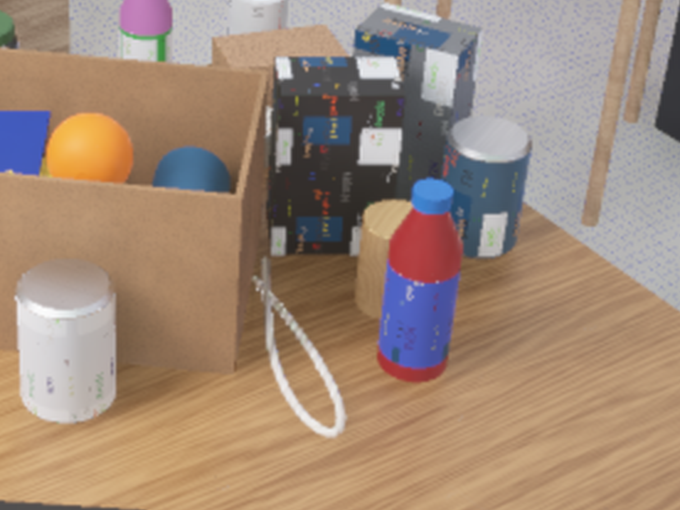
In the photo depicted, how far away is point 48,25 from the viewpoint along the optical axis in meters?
2.850

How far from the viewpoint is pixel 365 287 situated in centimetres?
134.4

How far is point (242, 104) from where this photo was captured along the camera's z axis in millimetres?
1360

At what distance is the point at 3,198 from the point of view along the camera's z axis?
119.6cm

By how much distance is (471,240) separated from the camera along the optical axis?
1.421m

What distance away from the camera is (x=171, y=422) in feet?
4.029

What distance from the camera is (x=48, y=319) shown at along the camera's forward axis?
1.153 meters

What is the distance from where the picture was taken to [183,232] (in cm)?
120.3

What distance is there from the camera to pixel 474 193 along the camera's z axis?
1394mm

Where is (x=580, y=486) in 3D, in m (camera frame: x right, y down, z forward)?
(0.177, 0.171, 1.208)

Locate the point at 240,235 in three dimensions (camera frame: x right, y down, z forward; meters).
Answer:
(-0.075, -0.015, 1.201)

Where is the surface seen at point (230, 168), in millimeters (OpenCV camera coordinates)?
(-97, -76, 1398)
